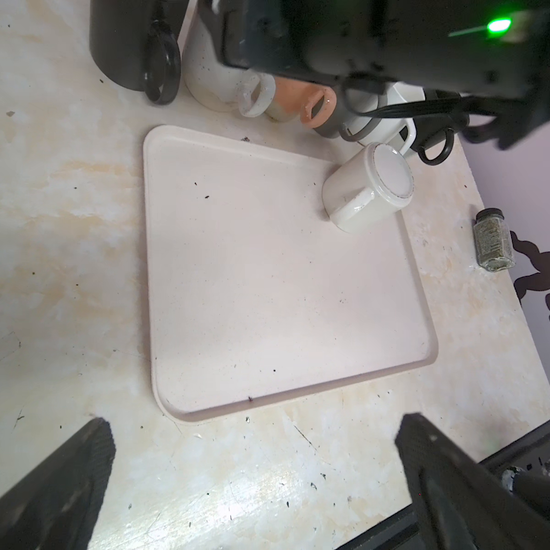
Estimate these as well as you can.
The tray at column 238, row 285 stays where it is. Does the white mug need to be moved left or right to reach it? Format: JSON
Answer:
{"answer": "left"}
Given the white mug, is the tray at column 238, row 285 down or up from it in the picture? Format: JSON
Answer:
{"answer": "down"}
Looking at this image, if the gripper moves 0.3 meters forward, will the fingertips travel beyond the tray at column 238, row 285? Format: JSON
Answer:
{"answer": true}
